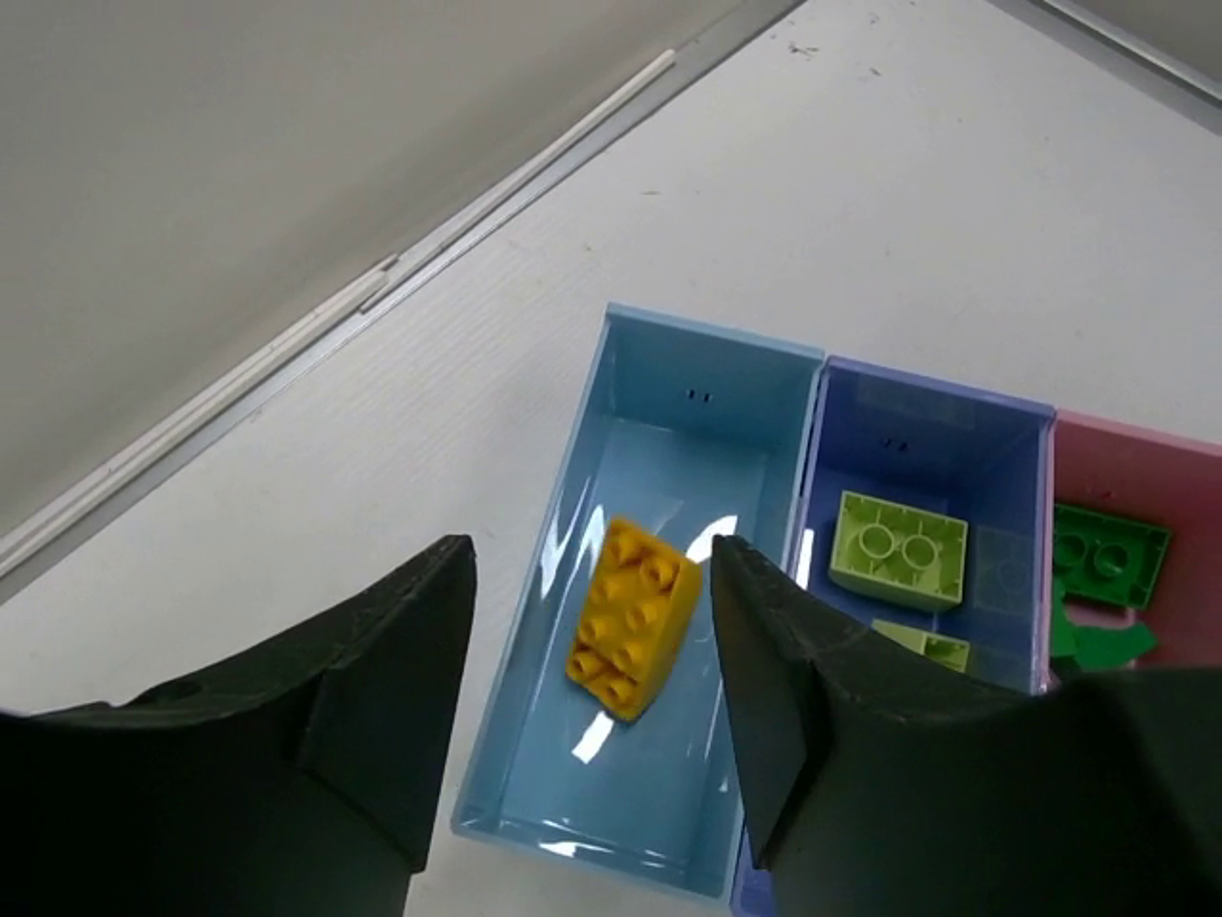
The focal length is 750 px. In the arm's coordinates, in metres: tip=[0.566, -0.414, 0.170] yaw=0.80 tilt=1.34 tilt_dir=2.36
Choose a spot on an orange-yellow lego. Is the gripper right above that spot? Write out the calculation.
Orange-yellow lego: at (642, 593)
Spot straight below the gripper: (595, 671)
Gap right in the picture ≈ 0.017 m
Gap up in the picture ≈ 0.023 m
Picture right, in the arm's axes = (cos(yaw), sin(yaw)) = (cos(0.80), sin(0.80)) = (0.697, 0.717)
Picture up, in the arm's axes = (-sin(yaw), cos(yaw)) = (-0.717, 0.697)
Move = gap right · picture right + gap up · picture up = 0.017 · (0.697, 0.717) + 0.023 · (-0.717, 0.697) = (-0.005, 0.028) m
Target = tip + move = (0.566, -0.414) + (-0.005, 0.028) = (0.561, -0.386) m
Distance to move = √((-0.005)² + 0.028²) = 0.028 m
Lined up (within 0.02 m)? 0.028 ≥ 0.02, so no
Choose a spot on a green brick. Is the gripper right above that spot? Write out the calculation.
Green brick: at (898, 553)
Spot straight below the gripper: (595, 671)
Gap right in the picture ≈ 0.112 m
Gap up in the picture ≈ 0.040 m
Picture right, in the arm's axes = (cos(yaw), sin(yaw)) = (cos(0.80), sin(0.80)) = (0.697, 0.717)
Picture up, in the arm's axes = (-sin(yaw), cos(yaw)) = (-0.717, 0.697)
Move = gap right · picture right + gap up · picture up = 0.112 · (0.697, 0.717) + 0.040 · (-0.717, 0.697) = (0.049, 0.108) m
Target = tip + move = (0.566, -0.414) + (0.049, 0.108) = (0.615, -0.306) m
Distance to move = √(0.049² + 0.108²) = 0.119 m
Lined up (within 0.02 m)? 0.119 ≥ 0.02, so no
